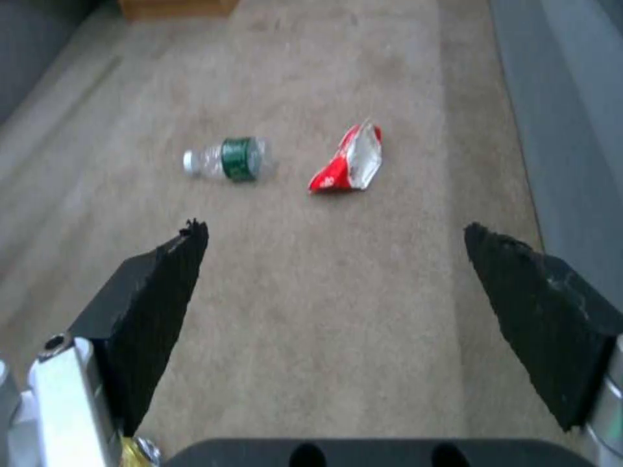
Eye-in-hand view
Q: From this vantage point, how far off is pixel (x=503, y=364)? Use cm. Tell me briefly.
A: The distance from the camera to pixel (x=503, y=364) is 40 cm.
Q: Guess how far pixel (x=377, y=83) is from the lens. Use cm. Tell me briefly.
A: The camera sees pixel (x=377, y=83) at a depth of 74 cm.
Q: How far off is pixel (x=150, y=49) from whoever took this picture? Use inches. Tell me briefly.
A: Measured from the camera, pixel (x=150, y=49) is 39 in away.
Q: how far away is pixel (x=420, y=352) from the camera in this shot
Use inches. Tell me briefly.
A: The estimated depth of pixel (x=420, y=352) from the camera is 16 in.
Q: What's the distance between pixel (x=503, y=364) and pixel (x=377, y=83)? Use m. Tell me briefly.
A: The distance of pixel (x=503, y=364) from pixel (x=377, y=83) is about 0.53 m.
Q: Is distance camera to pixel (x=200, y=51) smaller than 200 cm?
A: yep
